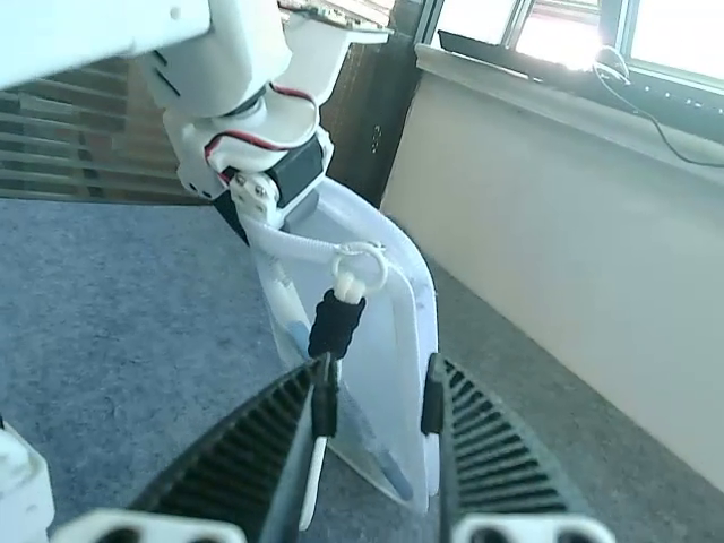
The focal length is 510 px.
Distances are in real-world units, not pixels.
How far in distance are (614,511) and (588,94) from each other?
38.5 centimetres

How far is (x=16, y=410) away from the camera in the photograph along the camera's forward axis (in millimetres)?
328

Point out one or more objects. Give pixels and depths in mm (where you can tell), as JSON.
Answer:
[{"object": "black toggle", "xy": [336, 322], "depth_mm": 207}, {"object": "pale wall", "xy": [543, 226], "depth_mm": 602}, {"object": "sunlit window", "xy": [589, 28]}]

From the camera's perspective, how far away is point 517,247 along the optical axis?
635 mm

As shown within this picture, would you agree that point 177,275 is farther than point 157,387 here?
Yes

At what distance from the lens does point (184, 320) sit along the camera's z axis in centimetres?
45.9

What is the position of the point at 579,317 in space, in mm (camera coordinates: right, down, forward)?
(227, 50, 567)

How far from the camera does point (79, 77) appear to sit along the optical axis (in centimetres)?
58.7

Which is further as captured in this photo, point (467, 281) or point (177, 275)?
point (467, 281)

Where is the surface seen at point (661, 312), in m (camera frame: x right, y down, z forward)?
(0.277, 0.039, 0.496)

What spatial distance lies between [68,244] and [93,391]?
22.2 centimetres

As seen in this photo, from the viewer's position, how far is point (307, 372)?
12.0 cm

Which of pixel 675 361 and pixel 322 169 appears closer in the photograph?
pixel 322 169

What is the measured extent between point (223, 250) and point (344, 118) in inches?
12.29

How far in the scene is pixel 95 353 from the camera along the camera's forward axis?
39.3 cm

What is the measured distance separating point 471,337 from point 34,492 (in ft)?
1.521

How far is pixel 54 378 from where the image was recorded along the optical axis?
0.360 m

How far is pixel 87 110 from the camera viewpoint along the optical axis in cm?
60.7
